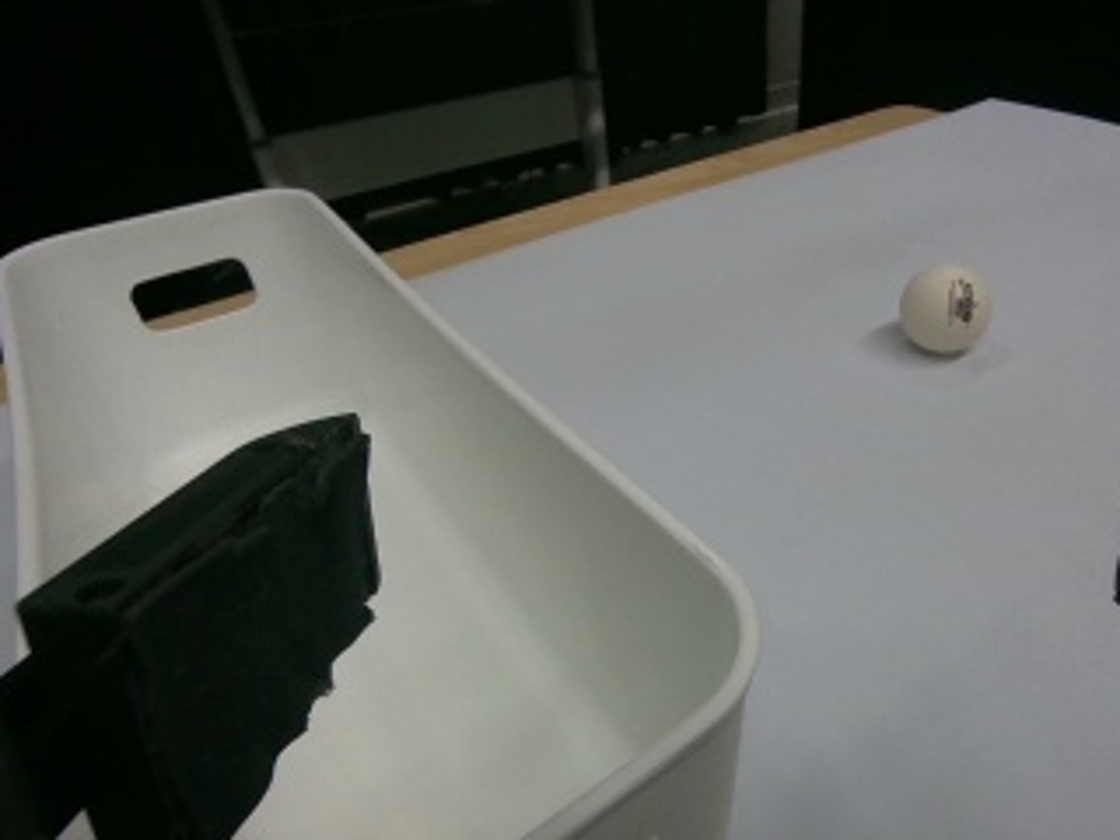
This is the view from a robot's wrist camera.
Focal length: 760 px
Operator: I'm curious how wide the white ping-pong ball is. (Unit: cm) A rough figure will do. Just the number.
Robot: 4
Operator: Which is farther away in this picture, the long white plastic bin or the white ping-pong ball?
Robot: white ping-pong ball
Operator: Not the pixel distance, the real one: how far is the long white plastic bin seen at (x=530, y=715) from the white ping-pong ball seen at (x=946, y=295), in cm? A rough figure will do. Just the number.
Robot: 24
